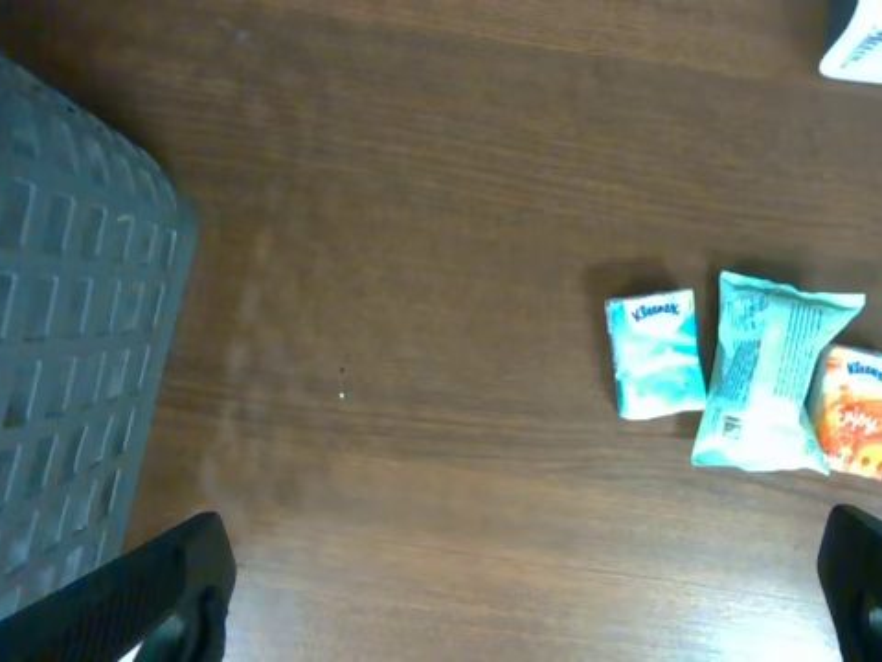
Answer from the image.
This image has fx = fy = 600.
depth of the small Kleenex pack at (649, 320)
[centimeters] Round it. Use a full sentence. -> The small Kleenex pack at (649, 320) is at a depth of 36 cm.
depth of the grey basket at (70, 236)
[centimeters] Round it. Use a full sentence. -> The grey basket at (70, 236) is at a depth of 25 cm.
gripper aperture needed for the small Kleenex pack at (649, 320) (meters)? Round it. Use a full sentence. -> In reality, the small Kleenex pack at (649, 320) is 0.05 m wide.
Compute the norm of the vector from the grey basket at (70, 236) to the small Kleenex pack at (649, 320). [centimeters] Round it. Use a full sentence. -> The vector from the grey basket at (70, 236) to the small Kleenex pack at (649, 320) has a length of 29 cm.
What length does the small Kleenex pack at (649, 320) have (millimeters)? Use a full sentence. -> The estimated length of the small Kleenex pack at (649, 320) is 73 mm.
